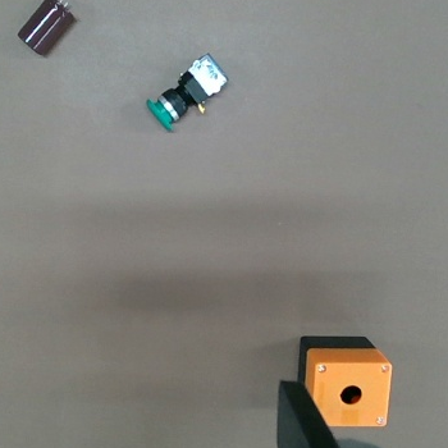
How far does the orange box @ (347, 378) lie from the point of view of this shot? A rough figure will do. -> 499 mm
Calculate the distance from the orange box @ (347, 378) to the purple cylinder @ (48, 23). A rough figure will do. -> 459 mm
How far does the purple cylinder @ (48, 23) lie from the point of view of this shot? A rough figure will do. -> 472 mm
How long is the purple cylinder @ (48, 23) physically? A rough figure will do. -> 54 mm
